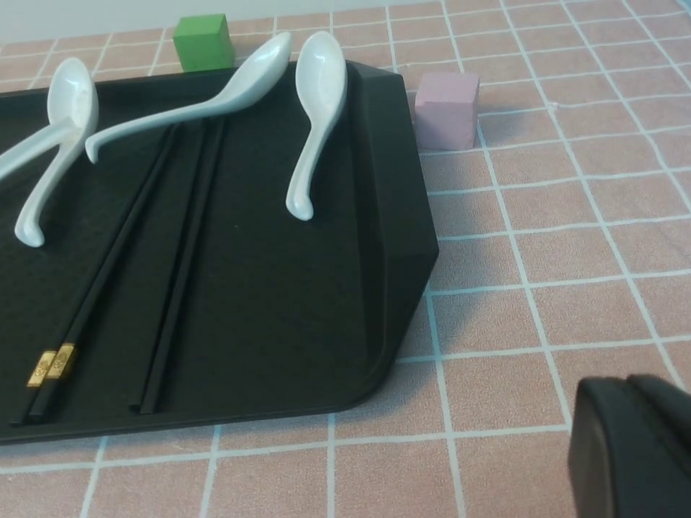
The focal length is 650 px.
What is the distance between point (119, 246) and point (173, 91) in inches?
6.56

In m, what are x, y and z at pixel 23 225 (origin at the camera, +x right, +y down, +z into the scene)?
(-0.182, -0.019, 0.371)

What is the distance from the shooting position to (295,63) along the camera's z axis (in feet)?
1.629

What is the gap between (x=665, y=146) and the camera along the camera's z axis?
392mm

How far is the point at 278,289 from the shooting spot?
331 millimetres

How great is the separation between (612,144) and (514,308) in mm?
151

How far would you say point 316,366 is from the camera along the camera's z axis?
294 millimetres

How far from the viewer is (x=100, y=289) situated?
1.120 ft

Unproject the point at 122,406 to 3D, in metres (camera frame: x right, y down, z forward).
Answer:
(-0.098, 0.065, 0.287)

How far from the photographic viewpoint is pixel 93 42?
0.578 m

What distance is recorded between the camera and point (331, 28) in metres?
0.553

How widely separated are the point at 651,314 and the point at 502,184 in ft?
0.380

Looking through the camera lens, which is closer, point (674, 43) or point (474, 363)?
point (474, 363)

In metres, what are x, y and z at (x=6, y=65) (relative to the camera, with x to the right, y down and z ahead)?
(-0.289, -0.165, 0.560)

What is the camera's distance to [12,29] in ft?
1.916

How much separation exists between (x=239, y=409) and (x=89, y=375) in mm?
80

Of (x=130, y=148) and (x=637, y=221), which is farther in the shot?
(x=130, y=148)

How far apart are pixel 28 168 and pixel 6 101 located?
8.7 cm

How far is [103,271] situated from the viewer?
0.352 metres

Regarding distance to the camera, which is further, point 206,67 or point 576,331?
point 206,67

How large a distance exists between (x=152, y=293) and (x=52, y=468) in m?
0.099

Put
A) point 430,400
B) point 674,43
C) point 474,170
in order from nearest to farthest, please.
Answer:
point 430,400 < point 474,170 < point 674,43

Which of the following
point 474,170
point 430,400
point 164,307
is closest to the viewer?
point 430,400
